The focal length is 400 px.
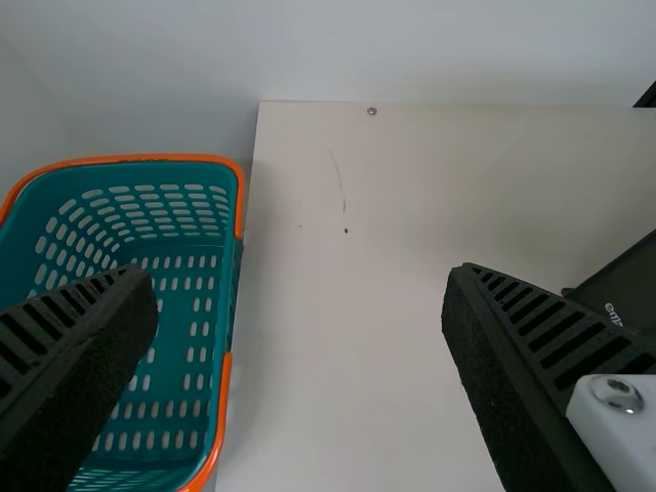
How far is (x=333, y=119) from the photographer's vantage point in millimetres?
583

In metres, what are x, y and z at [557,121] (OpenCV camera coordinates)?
(0.342, -0.177, 0.591)

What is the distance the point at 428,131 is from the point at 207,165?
31.3 centimetres

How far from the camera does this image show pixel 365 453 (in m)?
0.39

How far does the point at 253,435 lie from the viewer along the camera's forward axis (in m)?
0.40

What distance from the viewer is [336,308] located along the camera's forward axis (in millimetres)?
458

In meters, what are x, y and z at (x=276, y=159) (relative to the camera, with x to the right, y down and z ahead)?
(-0.071, -0.110, 0.550)

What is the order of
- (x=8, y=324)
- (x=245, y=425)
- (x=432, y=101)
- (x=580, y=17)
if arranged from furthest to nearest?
1. (x=432, y=101)
2. (x=580, y=17)
3. (x=245, y=425)
4. (x=8, y=324)

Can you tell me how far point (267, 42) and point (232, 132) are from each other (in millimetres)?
180

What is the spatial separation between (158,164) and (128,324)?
0.45 meters

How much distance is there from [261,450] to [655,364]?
38.9 centimetres

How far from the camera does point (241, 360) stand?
42.9cm

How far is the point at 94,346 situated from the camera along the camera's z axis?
8.3cm

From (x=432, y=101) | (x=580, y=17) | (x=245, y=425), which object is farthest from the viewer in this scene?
(x=432, y=101)

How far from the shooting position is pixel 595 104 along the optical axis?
60.1 cm

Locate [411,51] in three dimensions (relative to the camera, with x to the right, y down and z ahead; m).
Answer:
(0.111, -0.249, 0.526)

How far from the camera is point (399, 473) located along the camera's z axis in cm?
38.3

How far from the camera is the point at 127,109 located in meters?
0.61

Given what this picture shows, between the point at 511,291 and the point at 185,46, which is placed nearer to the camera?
the point at 511,291

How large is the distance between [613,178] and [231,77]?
21.62 inches

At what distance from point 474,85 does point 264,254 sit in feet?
1.26

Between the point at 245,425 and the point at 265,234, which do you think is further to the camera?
the point at 265,234

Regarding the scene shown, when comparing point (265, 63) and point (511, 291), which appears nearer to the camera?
point (511, 291)
